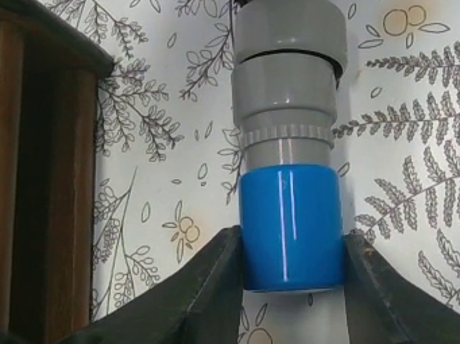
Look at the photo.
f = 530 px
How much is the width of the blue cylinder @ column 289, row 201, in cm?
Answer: About 2.6 centimetres across.
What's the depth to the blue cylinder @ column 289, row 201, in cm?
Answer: Approximately 13.2 centimetres.
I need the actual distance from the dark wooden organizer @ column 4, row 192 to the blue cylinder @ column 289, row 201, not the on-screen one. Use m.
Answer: It's about 0.077 metres.
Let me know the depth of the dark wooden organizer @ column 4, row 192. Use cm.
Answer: Somewhere near 14.0 centimetres.
